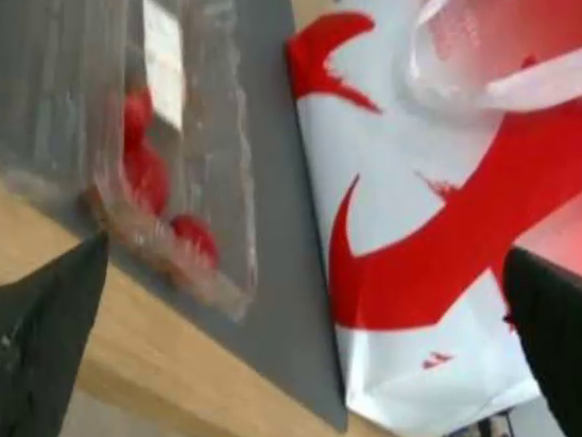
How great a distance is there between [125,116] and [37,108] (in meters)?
0.034

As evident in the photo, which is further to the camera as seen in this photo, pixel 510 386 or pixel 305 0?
pixel 305 0

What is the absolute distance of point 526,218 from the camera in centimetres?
35.0

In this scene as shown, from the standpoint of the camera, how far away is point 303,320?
1.212ft

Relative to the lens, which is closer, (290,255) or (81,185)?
(81,185)

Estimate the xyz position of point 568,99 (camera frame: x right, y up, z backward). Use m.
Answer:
(0.182, 0.058, -0.353)

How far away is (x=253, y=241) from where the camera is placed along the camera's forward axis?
25.6 cm

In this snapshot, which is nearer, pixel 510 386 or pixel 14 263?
pixel 14 263

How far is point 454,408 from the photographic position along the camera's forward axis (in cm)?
41.0

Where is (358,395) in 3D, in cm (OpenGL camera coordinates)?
(5.0, -10.0, -38.7)

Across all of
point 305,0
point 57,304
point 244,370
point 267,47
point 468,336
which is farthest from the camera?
point 305,0

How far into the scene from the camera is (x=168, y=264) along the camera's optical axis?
8.87 inches

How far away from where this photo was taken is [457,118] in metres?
0.395

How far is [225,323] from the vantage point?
0.905ft

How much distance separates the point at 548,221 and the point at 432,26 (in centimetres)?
15.4

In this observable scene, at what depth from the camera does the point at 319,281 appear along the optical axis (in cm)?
42.2

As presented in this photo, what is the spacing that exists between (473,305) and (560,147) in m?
0.095

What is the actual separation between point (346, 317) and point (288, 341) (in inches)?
3.03

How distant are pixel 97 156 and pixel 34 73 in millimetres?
37

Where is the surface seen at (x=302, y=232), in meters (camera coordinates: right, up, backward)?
(0.008, -0.009, -0.421)

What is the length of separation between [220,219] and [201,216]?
0.010m

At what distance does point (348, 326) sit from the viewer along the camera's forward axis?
397mm

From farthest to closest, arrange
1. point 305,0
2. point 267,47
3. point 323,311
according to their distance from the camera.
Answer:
1. point 305,0
2. point 267,47
3. point 323,311
